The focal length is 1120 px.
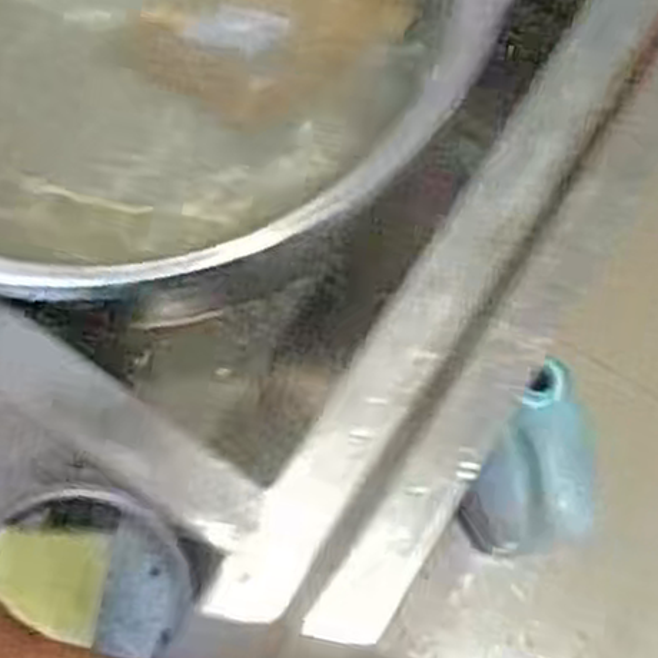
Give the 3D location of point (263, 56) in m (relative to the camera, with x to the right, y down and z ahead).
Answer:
(-0.044, -0.185, 0.745)

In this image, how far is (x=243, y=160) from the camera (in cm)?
76.2

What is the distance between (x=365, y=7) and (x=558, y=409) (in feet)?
1.665

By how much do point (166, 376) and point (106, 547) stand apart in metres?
0.138

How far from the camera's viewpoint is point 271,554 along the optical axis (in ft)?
1.900

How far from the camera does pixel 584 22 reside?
63.9cm

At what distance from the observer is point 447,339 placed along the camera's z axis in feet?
1.962

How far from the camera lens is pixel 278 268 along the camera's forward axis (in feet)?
2.973

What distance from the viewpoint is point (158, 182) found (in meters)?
0.751

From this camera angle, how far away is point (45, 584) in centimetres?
82.7

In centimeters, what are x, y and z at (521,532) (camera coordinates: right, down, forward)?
(18.9, 19.9, 114.1)

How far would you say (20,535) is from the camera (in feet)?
2.700

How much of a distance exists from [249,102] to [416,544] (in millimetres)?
332

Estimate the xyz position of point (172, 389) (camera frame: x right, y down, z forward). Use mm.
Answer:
(-125, 48, 900)

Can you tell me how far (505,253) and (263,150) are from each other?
0.745 feet

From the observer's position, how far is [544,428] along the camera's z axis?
3.649 ft

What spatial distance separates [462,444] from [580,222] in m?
0.135
